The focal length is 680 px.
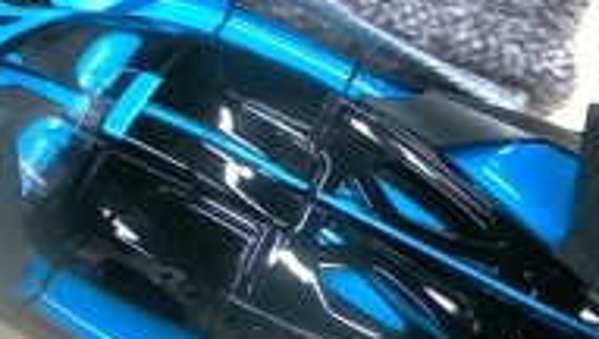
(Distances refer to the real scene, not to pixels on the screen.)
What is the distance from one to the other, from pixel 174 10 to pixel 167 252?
3.9 centimetres

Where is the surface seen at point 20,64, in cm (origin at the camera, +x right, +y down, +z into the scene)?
(-4.1, -1.5, 9.5)

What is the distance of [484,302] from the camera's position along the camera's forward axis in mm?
84

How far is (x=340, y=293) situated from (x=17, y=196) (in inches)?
1.57

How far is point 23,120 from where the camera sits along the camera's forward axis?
91mm

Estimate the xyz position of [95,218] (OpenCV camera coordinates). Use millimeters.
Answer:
(-26, 6, 85)

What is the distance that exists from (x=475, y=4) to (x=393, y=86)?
0.117ft

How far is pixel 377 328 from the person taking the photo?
8.2 cm

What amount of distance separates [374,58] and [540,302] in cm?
5.4

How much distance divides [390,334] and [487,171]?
2.5cm

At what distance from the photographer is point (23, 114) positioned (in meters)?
0.091

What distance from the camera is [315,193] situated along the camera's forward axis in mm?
87

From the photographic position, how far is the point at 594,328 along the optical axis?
3.27 inches

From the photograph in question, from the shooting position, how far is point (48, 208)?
8.5 cm

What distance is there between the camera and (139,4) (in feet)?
0.333

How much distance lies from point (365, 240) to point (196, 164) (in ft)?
0.075

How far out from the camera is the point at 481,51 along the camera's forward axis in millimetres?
122

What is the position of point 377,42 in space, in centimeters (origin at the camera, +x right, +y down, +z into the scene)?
(1.4, -2.2, 12.0)

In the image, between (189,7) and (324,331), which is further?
(189,7)

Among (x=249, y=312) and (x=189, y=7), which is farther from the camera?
(x=189, y=7)
